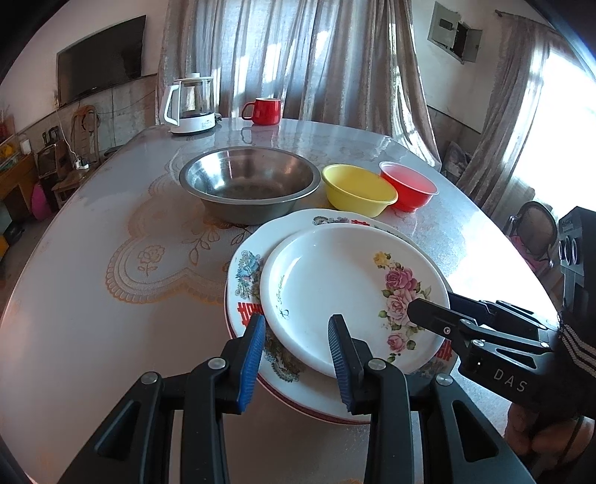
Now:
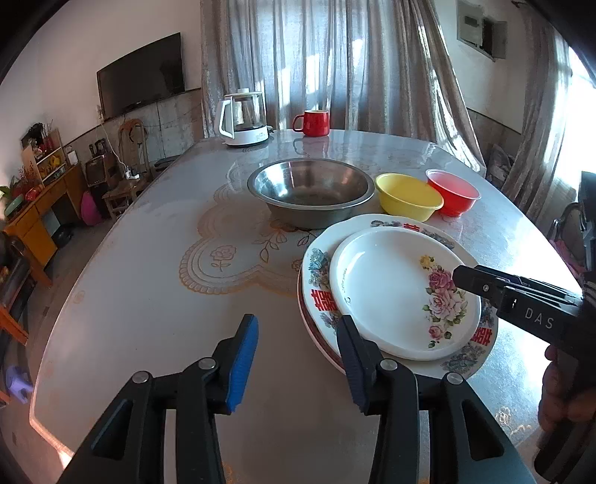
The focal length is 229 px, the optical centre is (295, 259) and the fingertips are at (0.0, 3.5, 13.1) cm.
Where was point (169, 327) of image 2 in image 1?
[95, 341]
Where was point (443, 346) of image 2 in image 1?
[406, 359]
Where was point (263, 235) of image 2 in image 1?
[194, 233]
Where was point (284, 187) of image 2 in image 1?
[221, 178]
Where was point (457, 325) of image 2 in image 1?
[422, 331]
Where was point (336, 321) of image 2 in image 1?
[268, 340]
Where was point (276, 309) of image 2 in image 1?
[203, 321]
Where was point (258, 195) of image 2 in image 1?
[188, 189]
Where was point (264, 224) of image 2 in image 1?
[197, 220]
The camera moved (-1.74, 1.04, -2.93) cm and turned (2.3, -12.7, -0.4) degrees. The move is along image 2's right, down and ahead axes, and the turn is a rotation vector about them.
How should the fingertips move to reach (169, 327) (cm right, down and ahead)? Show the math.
Match in image 1: (95, 341)
Lens distortion: too large to triangulate
Estimated depth ≈ 19.4 cm
Right of the camera ≈ -12.5 cm
Down from the camera ≈ 6.7 cm
Offset = (right, down, depth) − fingertips = (-12.5, 6.7, 19.4) − (0.0, 3.5, 13.1) = (-12.5, 3.2, 6.3) cm
Between the fingers? no
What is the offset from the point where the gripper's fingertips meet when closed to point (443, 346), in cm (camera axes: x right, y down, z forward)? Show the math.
Match in image 1: (406, 359)
Lens distortion: noticeable, but triangulation still works here
Without the rotation = (406, 359) rotated by (-2.3, 12.7, 0.4) degrees = (480, 388)
Shift in y = 388 − 346 = 42 px
Pixels from centre = 388 − 259 = 129 px
Depth = (focal length × move down − pixels from centre × move ahead) / shift = (229 × 1.04 − 129 × (-2.93)) / 42 = (238.16 − (-377.97)) / 42 = 616.13 / 42 = 14.7 cm
Right of the camera ≈ 11.9 cm
Down from the camera ≈ 7.1 cm
Offset = (right, down, depth) − fingertips = (11.9, 7.1, 14.7) − (0.0, 3.5, 13.1) = (11.9, 3.6, 1.6) cm
Between the fingers? no
